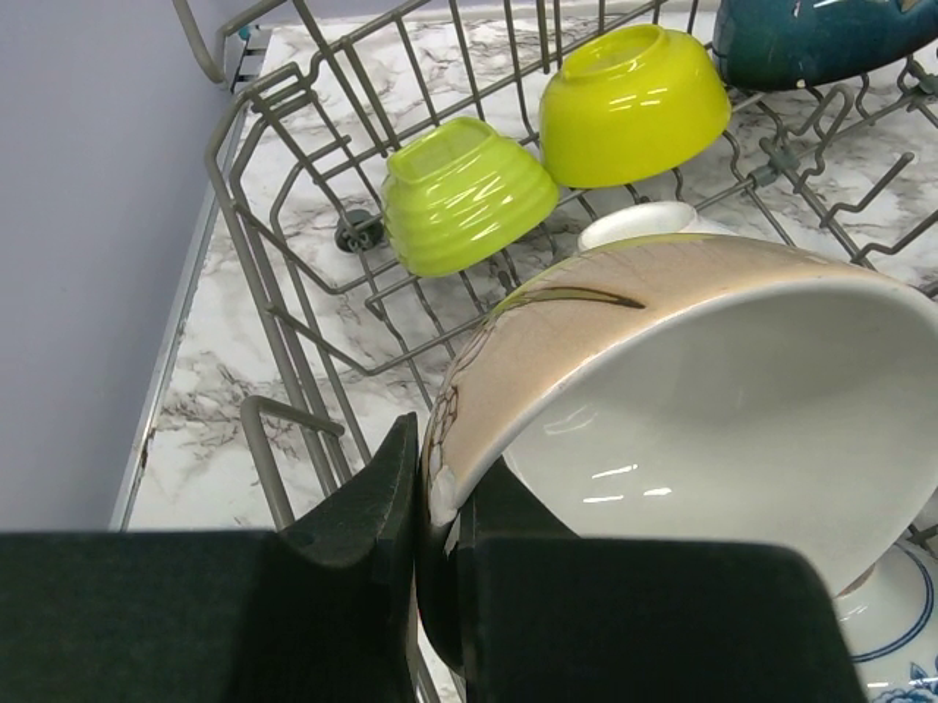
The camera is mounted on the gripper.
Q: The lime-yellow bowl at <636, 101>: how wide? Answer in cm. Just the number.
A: 9.9
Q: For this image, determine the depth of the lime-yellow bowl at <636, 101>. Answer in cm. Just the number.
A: 29.9
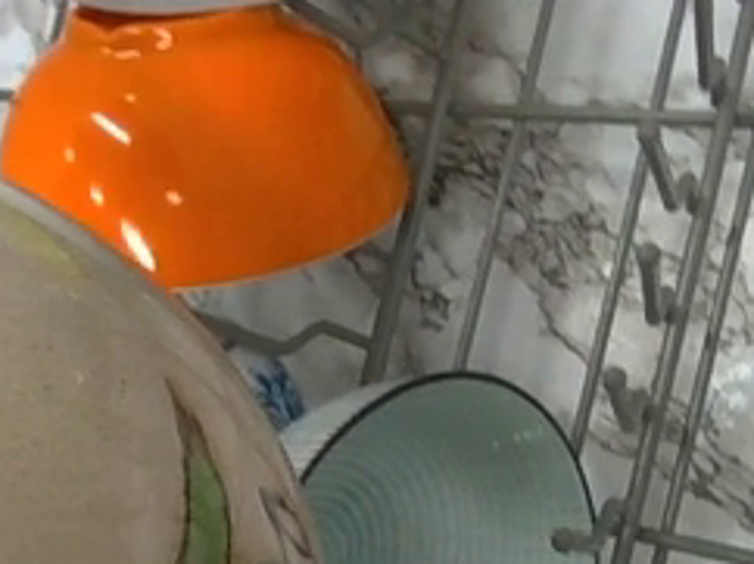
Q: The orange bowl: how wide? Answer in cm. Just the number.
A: 6.9
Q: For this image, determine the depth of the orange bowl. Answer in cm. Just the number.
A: 30.0
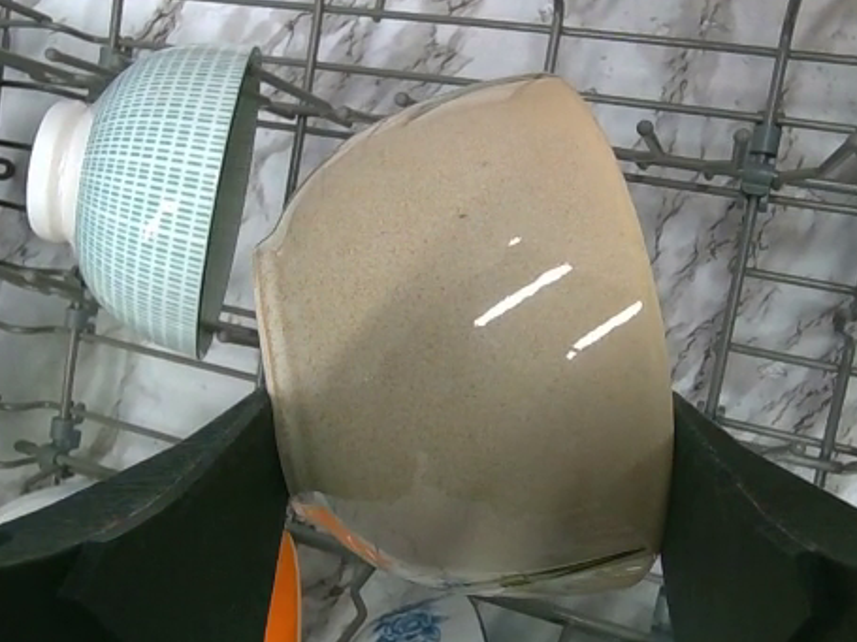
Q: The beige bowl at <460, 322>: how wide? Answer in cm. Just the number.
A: 6.9
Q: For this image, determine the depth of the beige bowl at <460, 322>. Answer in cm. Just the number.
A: 12.2
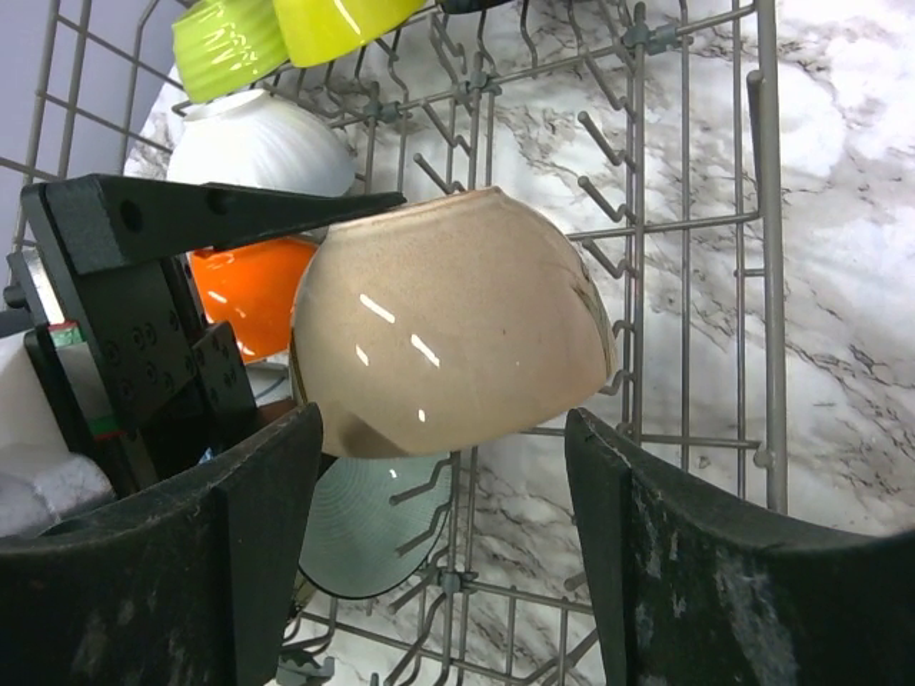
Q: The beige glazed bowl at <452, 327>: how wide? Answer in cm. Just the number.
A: 7.0
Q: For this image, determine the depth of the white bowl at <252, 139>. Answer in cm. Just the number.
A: 31.7
